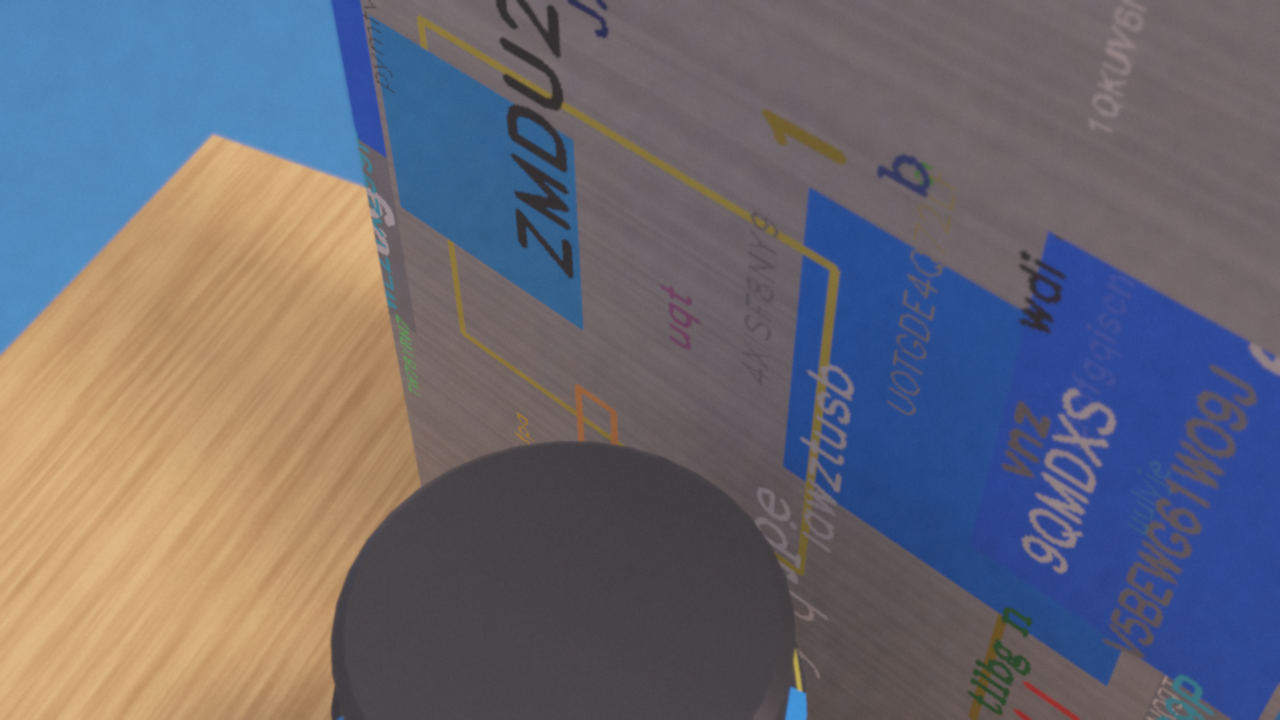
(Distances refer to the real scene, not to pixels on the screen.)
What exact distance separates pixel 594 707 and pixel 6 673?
222 mm

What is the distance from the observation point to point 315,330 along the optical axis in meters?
0.445

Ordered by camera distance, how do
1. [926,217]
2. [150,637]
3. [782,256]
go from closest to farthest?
1. [926,217]
2. [782,256]
3. [150,637]

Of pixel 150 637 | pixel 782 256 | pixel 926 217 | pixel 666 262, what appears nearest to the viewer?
pixel 926 217

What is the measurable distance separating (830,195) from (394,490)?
220 millimetres

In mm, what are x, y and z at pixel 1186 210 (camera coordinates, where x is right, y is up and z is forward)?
(58, 16, 175)

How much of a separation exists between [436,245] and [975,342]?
12.1 centimetres

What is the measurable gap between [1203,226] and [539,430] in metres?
0.165

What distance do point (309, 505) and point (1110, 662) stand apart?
0.229 metres

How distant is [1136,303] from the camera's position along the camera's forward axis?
18.8 cm

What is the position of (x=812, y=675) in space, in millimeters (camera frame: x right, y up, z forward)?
(31, -57, 299)

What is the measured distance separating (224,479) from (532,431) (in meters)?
0.126

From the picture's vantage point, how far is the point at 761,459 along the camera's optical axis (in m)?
0.266

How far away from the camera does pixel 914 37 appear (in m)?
0.188

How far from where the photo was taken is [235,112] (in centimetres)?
183.1

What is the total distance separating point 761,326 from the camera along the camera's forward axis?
0.800 feet

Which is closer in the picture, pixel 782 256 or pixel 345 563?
pixel 782 256

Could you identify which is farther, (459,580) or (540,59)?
(540,59)

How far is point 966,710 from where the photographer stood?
26.9cm

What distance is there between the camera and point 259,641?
0.383 m

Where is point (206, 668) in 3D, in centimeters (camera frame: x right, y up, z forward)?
(-9.9, -7.0, 37.9)

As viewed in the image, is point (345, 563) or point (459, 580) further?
point (345, 563)

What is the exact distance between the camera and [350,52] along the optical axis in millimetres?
281
